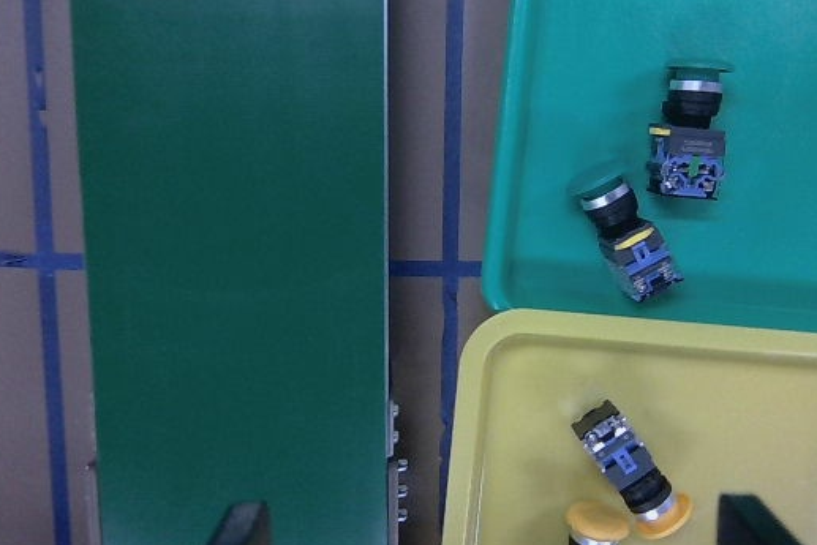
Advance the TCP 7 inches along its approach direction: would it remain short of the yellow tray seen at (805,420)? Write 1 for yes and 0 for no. 1
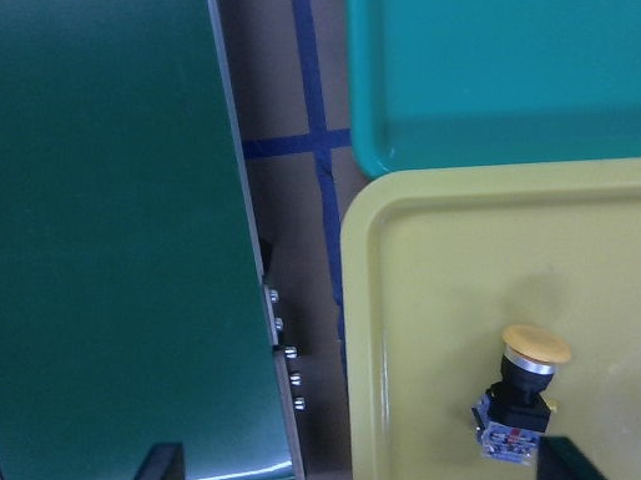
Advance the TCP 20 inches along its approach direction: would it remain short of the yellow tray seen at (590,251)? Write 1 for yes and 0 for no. 0
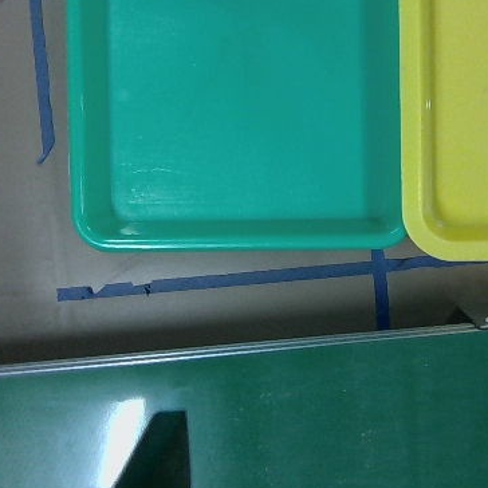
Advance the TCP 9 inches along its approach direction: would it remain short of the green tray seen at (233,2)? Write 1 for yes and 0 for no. 1
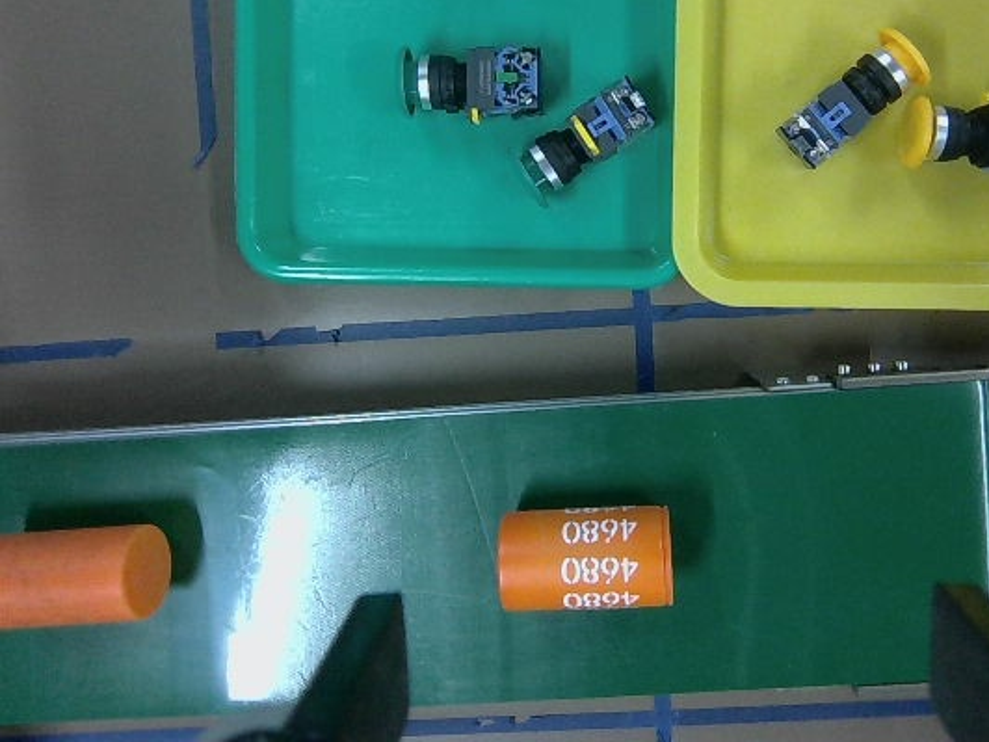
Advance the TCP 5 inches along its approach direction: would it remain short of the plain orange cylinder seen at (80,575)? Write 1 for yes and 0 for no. 1
